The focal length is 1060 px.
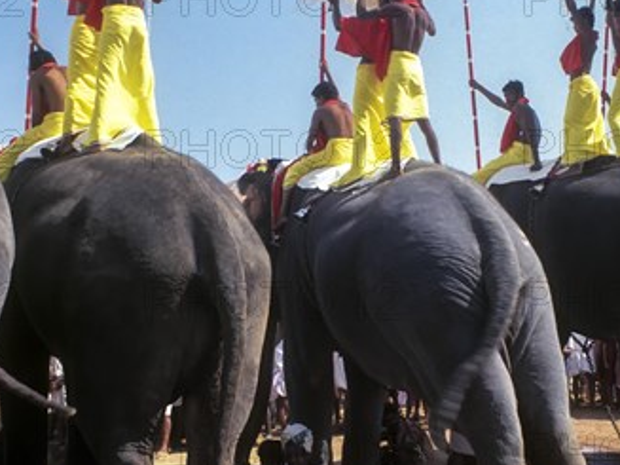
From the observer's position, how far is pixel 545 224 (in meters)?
9.19

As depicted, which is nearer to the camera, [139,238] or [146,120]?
[139,238]

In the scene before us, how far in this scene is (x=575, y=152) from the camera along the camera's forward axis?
9.74m

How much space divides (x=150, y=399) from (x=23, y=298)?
1.12 meters

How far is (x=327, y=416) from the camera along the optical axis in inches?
314

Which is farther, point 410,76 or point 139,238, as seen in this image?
point 410,76

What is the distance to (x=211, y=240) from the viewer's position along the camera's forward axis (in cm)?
543

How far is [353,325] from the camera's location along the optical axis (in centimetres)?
702

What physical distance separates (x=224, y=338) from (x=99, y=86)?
8.26 feet

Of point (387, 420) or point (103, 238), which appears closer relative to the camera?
point (103, 238)

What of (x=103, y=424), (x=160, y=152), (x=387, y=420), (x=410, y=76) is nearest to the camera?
(x=103, y=424)

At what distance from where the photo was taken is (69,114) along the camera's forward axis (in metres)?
7.27

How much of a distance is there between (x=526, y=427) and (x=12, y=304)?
3.16 metres

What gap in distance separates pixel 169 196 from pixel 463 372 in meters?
1.91

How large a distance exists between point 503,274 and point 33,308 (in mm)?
2660

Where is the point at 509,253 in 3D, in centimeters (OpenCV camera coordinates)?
(117, 12, 624)

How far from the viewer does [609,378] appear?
51.4ft

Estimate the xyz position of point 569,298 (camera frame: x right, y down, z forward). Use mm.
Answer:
(2179, 556, 8874)

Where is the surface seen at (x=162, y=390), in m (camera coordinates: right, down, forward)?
(-0.74, 0.79, 5.36)

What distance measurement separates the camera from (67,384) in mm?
5647

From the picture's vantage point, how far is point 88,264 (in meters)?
5.42

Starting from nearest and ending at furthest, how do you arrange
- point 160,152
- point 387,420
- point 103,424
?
point 103,424
point 160,152
point 387,420

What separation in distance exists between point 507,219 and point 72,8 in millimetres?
3852
